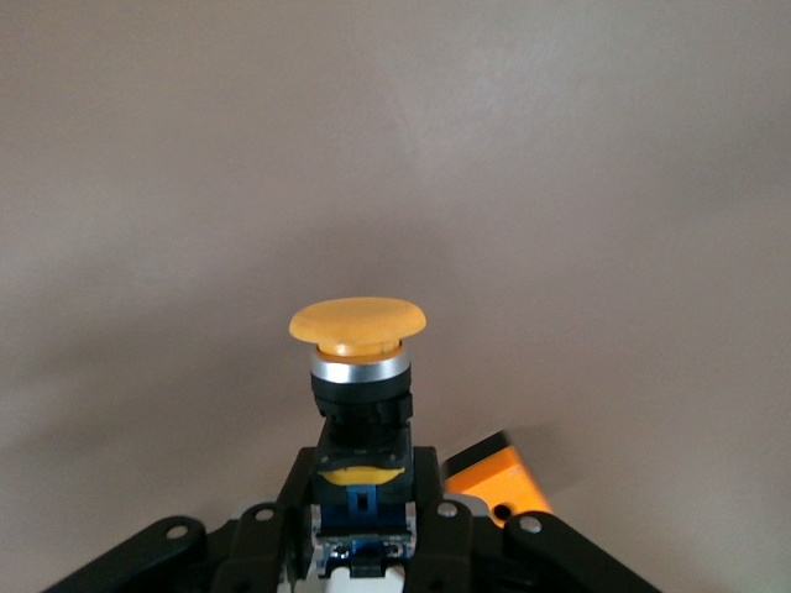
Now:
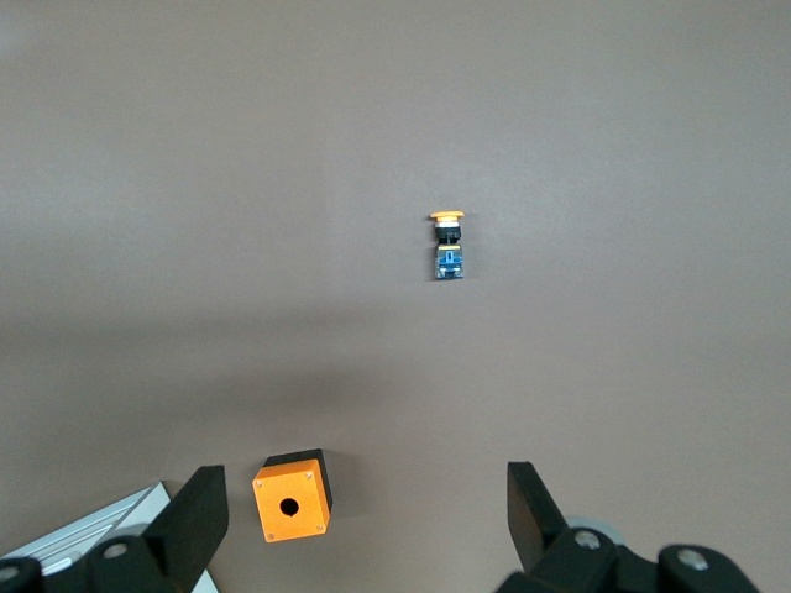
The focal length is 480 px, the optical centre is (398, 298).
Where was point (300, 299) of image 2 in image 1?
[415, 270]
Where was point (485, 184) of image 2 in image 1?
[600, 21]
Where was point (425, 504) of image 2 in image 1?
[648, 446]
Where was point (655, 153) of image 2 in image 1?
out of view
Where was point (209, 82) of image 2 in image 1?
[189, 42]
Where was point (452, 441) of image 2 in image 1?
[659, 364]
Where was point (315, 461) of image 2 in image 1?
[509, 450]
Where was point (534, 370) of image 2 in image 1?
[739, 240]
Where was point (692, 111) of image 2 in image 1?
out of view
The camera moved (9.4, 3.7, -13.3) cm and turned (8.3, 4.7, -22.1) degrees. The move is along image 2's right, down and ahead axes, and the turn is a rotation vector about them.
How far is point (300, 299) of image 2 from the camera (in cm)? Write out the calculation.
Same point in image 1: (415, 270)
Lens distortion: small
Without the rotation = (415, 270) rotated by (-8.3, -4.7, 22.1) degrees = (373, 339)
Shift in x = 373 − 300 = 73 px
Pixels from centre = 373 − 398 = -25 px
Depth = (focal length × move right − pixels from centre × move ahead) / shift = (480 × 9.4 − (-25) × (-13.3)) / 73 = (4512 − 332.5) / 73 = 4179.5 / 73 = 57.3 cm
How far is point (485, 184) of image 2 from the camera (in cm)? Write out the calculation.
Same point in image 1: (600, 21)
Lens distortion: small
Without the rotation = (600, 21) rotated by (-8.3, -4.7, 22.1) degrees = (614, 192)
Shift in x = 614 − 485 = 129 px
Pixels from centre = 614 − 398 = 216 px
Depth = (focal length × move right − pixels from centre × move ahead) / shift = (480 × 9.4 − 216 × (-13.3)) / 129 = (4512 − (-2872.8)) / 129 = 7384.8 / 129 = 57.2 cm
